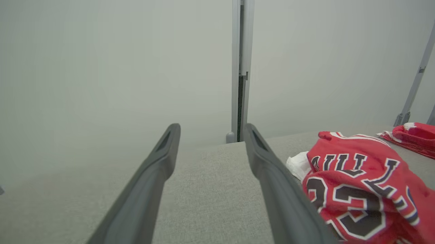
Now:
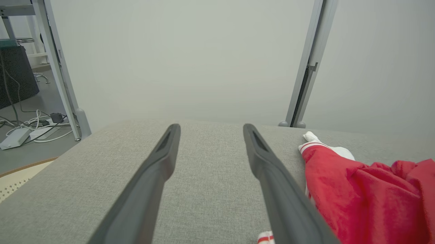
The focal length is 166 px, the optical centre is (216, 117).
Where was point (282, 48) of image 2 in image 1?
[211, 62]
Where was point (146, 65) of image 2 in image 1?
[59, 100]
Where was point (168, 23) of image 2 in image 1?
[76, 49]
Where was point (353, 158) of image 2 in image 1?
hidden
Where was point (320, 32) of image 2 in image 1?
[244, 42]
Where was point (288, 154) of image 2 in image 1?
[223, 184]
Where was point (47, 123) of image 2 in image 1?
out of view
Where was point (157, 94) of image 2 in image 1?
[80, 131]
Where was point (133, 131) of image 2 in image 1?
[32, 198]
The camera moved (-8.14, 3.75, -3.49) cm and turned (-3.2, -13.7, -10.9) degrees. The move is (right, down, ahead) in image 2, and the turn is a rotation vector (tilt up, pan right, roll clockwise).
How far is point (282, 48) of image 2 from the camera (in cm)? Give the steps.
Match in image 1: (211, 62)
Lens distortion: small
Without the rotation = (211, 62) rotated by (3.2, 13.7, 10.9) degrees = (263, 54)
Shift in x = 263 − 282 = -19 px
Pixels from centre = 263 − 216 = 47 px
Depth = (focal length × move right − pixels from centre × move ahead) ÷ shift = (166 × (-8.14) − 47 × (-3.49)) ÷ (-19) = (-1351.24 − (-164.03)) ÷ (-19) = -1187.21 ÷ (-19) = 62.5 cm
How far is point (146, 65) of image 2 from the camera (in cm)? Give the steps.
Match in image 1: (59, 100)
Lens distortion: too large to triangulate
Depth ≈ 69.0 cm
